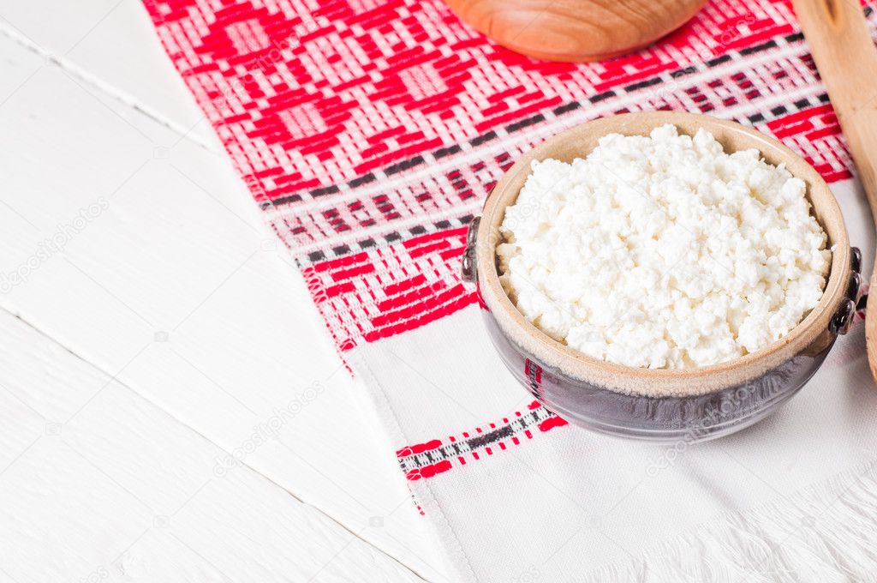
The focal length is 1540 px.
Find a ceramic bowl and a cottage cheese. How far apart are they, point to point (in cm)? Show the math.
Ceramic bowl: at (659, 389), depth: about 51.6 cm
Cottage cheese: at (662, 251), depth: about 53.6 cm
Difference in the image plane: about 4.7 cm
Depth difference = 53.6 - 51.6 = 2.0 cm
Straight-line distance = sqrt(difference in the image plane^2 + depth difference^2) = sqrt(4.7^2 + 2.0^2) = 5.1 cm
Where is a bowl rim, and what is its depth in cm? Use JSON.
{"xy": [665, 377], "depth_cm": 51.3}
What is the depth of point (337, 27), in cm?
73.4
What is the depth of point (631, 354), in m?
0.52
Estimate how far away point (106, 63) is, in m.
0.73
